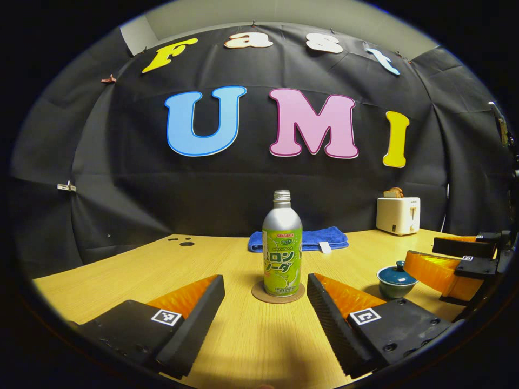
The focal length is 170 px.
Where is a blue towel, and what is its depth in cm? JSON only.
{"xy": [331, 235], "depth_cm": 55.8}
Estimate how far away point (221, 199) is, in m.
0.617
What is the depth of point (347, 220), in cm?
65.8
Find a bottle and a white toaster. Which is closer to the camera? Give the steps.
Bottle: pixel (283, 242), depth ≈ 23.8 cm
White toaster: pixel (396, 209), depth ≈ 53.0 cm
Comparison: 23.8 < 53.0
Closer to the camera: bottle
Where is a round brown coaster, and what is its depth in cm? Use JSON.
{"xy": [259, 292], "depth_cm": 26.2}
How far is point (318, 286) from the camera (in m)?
0.117
